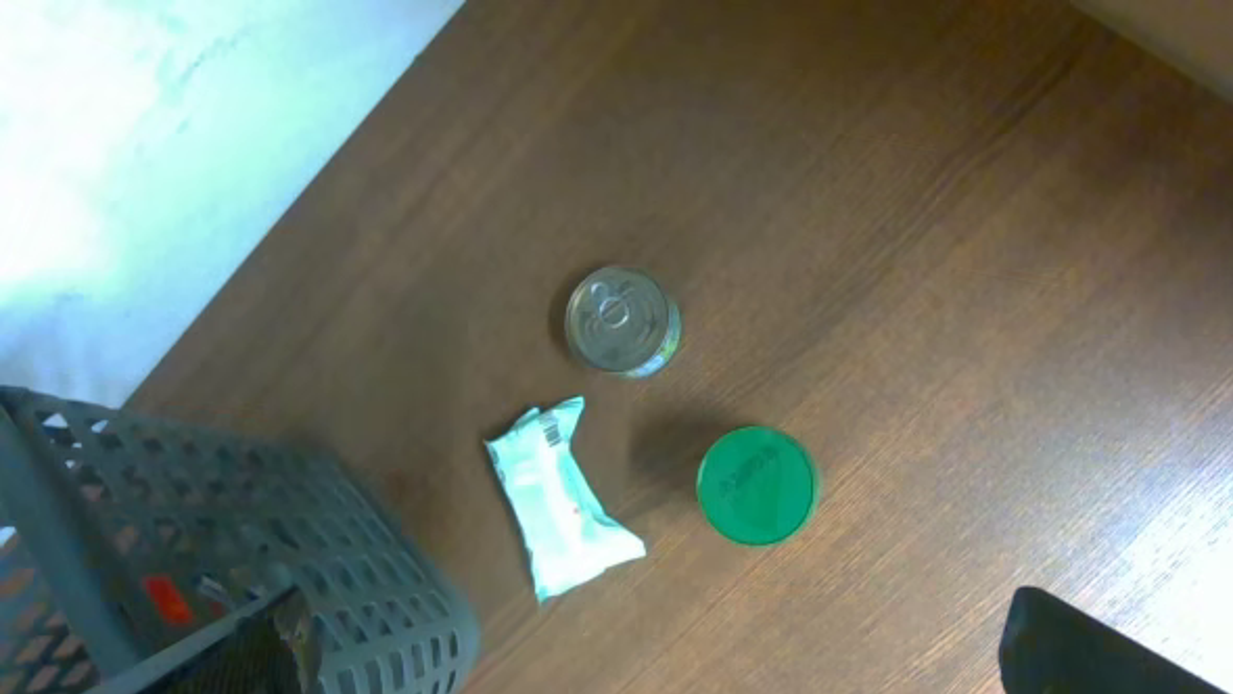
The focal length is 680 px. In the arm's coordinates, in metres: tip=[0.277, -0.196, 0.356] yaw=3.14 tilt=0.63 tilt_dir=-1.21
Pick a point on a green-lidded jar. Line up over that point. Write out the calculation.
Green-lidded jar: pixel (759, 481)
Where the gripper would land: (798, 518)
Offset right in the picture ≈ -0.021 m
Offset up in the picture ≈ 0.020 m
Picture right, in the arm's axes = (cos(yaw), sin(yaw)) = (cos(3.14), sin(3.14)) = (-1.000, 0.002)
Picture up, in the arm's axes = (-sin(yaw), cos(yaw)) = (-0.002, -1.000)
Move = offset right × picture right + offset up × picture up = -0.021 × (-1.000, 0.002) + 0.020 × (-0.002, -1.000) = (0.021, -0.020) m
New position = tip + move = (0.277, -0.196) + (0.021, -0.020) = (0.298, -0.216) m
Length of the move = √(0.021² + (-0.020)²) = 0.029 m
Lined up already (within 0.02 m)? 0.029 ≥ 0.02, so no
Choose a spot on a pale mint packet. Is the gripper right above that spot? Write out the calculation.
Pale mint packet: pixel (577, 542)
Where the gripper would land: (798, 518)
Offset right in the picture ≈ -0.149 m
Offset up in the picture ≈ -0.021 m
Picture right, in the arm's axes = (cos(yaw), sin(yaw)) = (cos(3.14), sin(3.14)) = (-1.000, 0.002)
Picture up, in the arm's axes = (-sin(yaw), cos(yaw)) = (-0.002, -1.000)
Move = offset right × picture right + offset up × picture up = -0.149 × (-1.000, 0.002) + (-0.021) × (-0.002, -1.000) = (0.149, 0.021) m
New position = tip + move = (0.277, -0.196) + (0.149, 0.021) = (0.426, -0.175) m
Length of the move = √(0.149² + 0.021²) = 0.150 m
Lined up (within 0.02 m)? 0.150 ≥ 0.02, so no
